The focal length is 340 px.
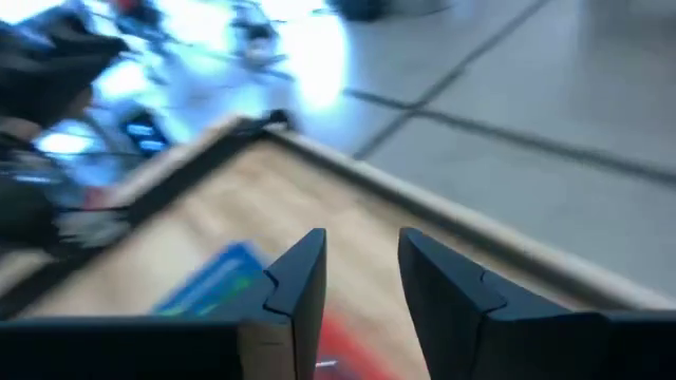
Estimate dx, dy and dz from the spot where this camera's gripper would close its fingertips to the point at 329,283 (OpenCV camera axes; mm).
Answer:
(-19, 87, 277)

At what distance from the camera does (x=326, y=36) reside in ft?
10.390

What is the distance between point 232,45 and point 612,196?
130.68 inches

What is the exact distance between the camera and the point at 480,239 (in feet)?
1.185

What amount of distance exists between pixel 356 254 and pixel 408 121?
1668 mm

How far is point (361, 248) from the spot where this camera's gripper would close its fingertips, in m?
0.302

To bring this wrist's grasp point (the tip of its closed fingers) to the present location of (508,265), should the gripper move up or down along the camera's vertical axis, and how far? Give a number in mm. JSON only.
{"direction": "down", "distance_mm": 57}

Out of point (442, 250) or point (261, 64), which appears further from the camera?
point (261, 64)

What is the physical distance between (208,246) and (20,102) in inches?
10.59

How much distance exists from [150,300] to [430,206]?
380mm

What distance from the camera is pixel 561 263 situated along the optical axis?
0.319m

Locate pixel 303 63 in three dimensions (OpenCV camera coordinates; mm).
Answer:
(-277, -1066, 2908)

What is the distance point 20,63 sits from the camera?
0.943 ft

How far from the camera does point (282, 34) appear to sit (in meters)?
3.435

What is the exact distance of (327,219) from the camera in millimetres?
453

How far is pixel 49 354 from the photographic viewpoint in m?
0.035

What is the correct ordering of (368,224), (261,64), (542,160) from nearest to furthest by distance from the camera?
1. (368,224)
2. (542,160)
3. (261,64)

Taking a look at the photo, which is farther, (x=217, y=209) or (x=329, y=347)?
(x=217, y=209)

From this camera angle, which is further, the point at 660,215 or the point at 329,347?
the point at 660,215

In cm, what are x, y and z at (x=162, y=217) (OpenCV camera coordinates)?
(-28.8, 4.7, 56.4)

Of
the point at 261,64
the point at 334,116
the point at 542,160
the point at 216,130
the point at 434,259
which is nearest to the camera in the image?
the point at 434,259

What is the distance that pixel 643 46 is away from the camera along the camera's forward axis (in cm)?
181.0

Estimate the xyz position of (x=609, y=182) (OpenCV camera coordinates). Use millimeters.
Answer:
(1078, -29, 1336)

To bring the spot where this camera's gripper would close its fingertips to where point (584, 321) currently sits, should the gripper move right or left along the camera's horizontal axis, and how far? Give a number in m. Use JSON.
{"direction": "right", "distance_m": 0.017}

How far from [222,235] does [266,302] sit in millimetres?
455

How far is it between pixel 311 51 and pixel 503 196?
224.7 cm

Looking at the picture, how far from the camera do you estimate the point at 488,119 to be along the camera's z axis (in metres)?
1.779
